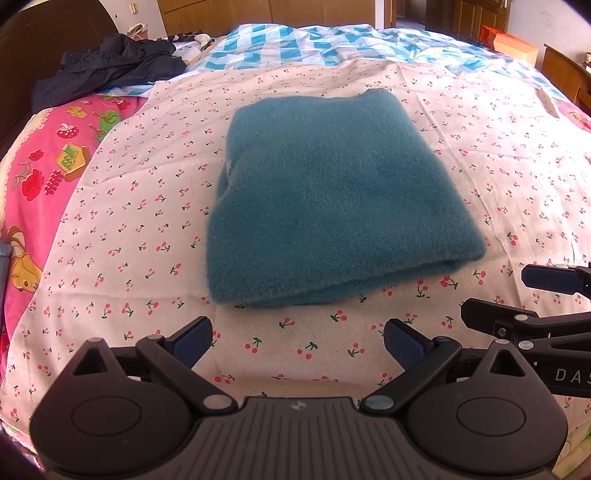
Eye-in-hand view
Operator: Depth to the cherry-print sheet at pixel <480, 155>, please.
Robot: ~31.1 centimeters
Operator: Depth of point <251, 306> from the viewer?
Robot: ~21.7 centimeters
Operator: how much behind point <321, 354> is point <134, 131>
Robot: ~23.0 centimeters
Operator: what's the real distance point <151, 232> to the cherry-print sheet at pixel <480, 155>
Robot: ~44.3 centimeters
Operator: What is the distance between the camera and point <493, 224>?
Robot: ~24.6 centimeters
Operator: Which is the more faraway one, point <166, 144> or point <228, 152>?
Robot: point <166, 144>
